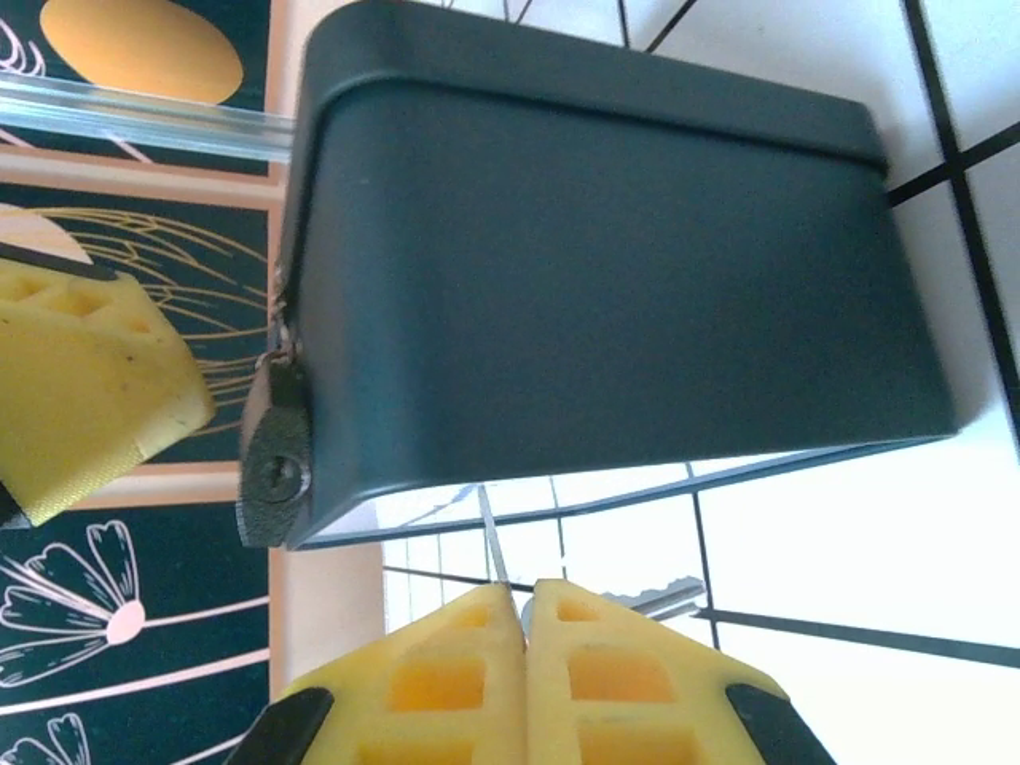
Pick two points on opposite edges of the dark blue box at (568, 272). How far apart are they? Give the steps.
Real size ~ 7.5 cm
Edges: (529, 29), (601, 468)
Size in pixels = sqrt((601 - 529)**2 + (468 - 29)**2) = 445 px
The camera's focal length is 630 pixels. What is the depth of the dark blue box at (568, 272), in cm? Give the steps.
Distance = focal length * real size / size in pixels = 630 * 7.5 / 445 = 10.6 cm
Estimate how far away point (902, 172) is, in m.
0.143
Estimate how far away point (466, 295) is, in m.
0.092
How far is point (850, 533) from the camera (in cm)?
15.6
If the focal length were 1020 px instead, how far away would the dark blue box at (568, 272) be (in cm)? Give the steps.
Distance = focal length * real size / size in pixels = 1020 * 7.5 / 445 = 17.2 cm
